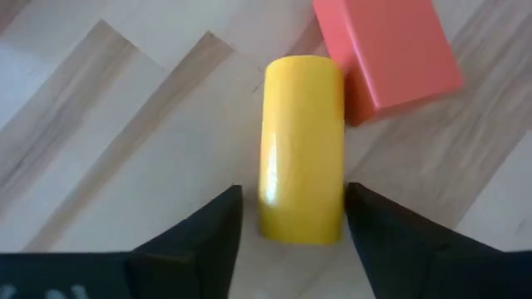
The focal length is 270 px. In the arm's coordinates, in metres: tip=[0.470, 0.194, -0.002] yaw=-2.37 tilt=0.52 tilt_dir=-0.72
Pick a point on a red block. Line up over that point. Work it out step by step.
Red block: pixel (388, 48)
Where the gripper would land: (296, 197)
Error right in the image: about 0.028 m
Error up in the image: about 0.046 m
Image right, in the arm's axes = (cos(yaw), sin(yaw)) = (cos(-2.37), sin(-2.37)) = (-0.717, -0.697)
Image up, in the arm's axes = (-sin(yaw), cos(yaw)) = (0.697, -0.717)
Move = error right * image right + error up * image up = 0.028 * (-0.717, -0.697) + 0.046 * (0.697, -0.717) = (0.012, -0.052) m
Target = tip + move = (0.470, 0.194) + (0.012, -0.052) = (0.482, 0.142) m
Length of the move = sqrt(0.012^2 + (-0.052)^2) = 0.053 m
Already lined up (within 0.02 m)? 0.053 >= 0.02, so no
